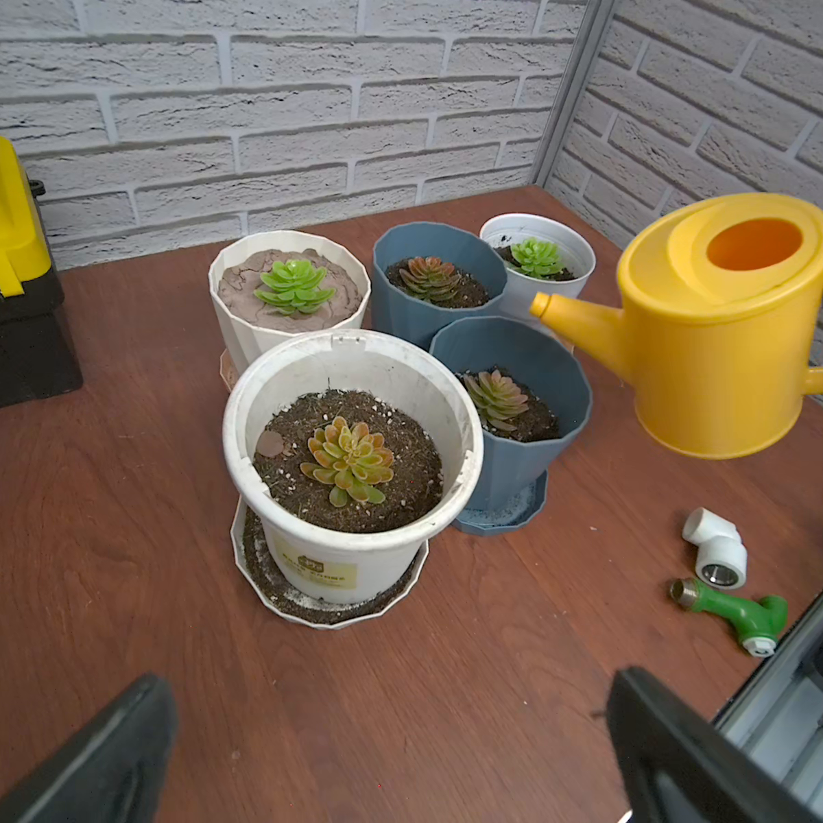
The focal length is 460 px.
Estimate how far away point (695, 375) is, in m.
0.263
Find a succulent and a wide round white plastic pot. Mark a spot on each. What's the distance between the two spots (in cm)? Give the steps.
Succulent: at (352, 455), depth ≈ 31.2 cm
Wide round white plastic pot: at (334, 570), depth ≈ 30.0 cm
Offset across the image ≈ 6.9 cm
Depth offset = 31.2 - 30.0 = 1.2 cm
Straight-line distance = √(offset across the image² + depth offset²) = √(6.9² + 1.2²) = 7.0 cm
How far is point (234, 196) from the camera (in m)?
0.631
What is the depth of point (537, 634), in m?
0.379
